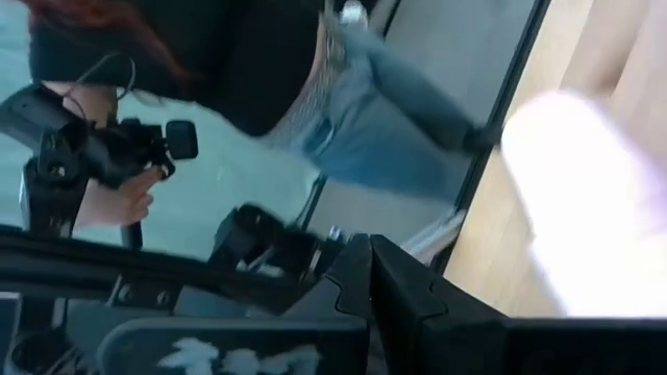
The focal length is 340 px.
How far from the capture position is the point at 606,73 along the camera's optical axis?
309 mm

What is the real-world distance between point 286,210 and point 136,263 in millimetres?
2163

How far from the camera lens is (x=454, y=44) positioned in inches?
62.45

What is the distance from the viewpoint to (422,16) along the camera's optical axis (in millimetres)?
1871

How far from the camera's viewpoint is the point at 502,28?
1388mm

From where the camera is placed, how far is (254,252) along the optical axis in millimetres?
499

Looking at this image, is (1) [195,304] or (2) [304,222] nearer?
(1) [195,304]

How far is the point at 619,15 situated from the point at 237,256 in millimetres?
521

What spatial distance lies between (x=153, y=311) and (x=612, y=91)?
406 mm

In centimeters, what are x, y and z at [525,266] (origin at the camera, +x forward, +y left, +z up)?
(31.7, -18.0, -7.2)

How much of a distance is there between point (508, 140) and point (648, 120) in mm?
104

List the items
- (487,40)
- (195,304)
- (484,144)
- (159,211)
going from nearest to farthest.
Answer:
(195,304) < (484,144) < (487,40) < (159,211)

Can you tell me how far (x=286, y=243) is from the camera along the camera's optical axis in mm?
520

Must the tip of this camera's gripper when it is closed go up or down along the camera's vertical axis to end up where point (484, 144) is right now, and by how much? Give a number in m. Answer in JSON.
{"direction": "up", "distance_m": 0.069}

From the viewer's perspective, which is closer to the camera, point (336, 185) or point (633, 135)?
point (633, 135)

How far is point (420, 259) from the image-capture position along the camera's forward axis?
0.35 meters

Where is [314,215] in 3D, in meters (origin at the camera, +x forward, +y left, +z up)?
(2.078, 0.128, -0.156)

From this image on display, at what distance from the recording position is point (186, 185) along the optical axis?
201.4 cm

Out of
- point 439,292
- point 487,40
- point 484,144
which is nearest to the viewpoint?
point 439,292

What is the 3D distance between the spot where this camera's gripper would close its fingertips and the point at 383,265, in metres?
0.03

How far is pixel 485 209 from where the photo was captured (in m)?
0.37

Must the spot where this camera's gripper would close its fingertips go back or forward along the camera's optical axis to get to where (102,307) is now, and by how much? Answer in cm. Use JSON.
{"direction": "forward", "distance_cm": 8.3}

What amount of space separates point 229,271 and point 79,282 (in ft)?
0.29

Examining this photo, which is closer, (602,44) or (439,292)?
(439,292)

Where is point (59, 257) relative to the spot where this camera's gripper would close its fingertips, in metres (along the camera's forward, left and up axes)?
(0.077, 0.164, -0.019)

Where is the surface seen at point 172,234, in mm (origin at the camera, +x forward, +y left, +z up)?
(2059, 996, -276)

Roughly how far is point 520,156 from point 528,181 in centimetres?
2.8
